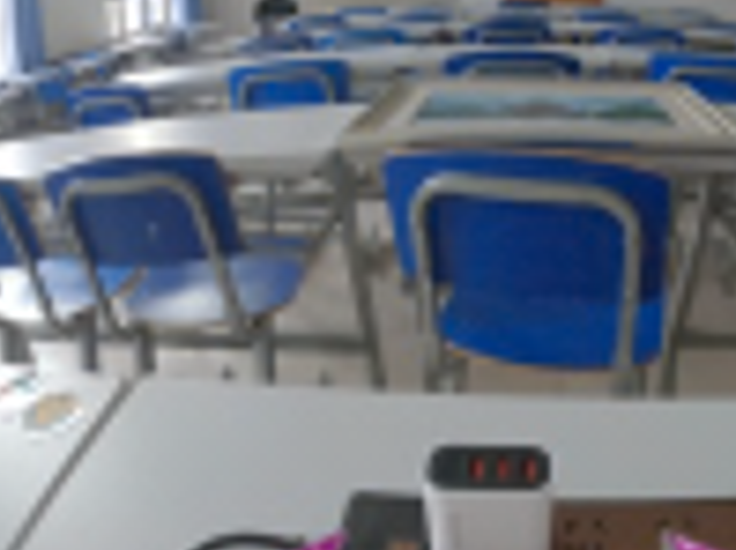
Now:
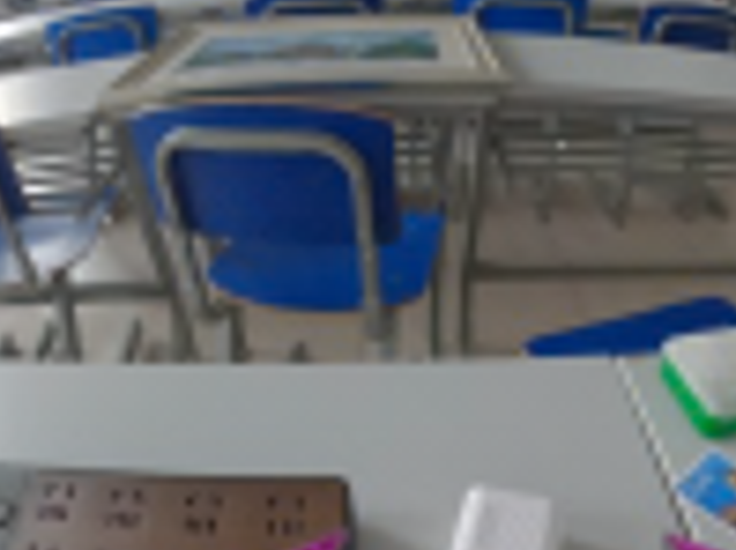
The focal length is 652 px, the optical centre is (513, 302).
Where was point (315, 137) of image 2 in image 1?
[590, 189]
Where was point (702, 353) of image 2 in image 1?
out of view
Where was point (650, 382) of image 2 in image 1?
out of view
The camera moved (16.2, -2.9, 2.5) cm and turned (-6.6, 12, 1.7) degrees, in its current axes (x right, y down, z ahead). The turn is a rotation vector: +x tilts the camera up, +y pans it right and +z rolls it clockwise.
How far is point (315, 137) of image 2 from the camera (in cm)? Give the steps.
Same point in image 1: (590, 189)
Lens distortion: too large to triangulate
Estimated depth ≈ 72.4 cm
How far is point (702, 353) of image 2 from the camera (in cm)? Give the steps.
Same point in image 1: out of view, so can't triangulate
Estimated depth ≈ 39.9 cm
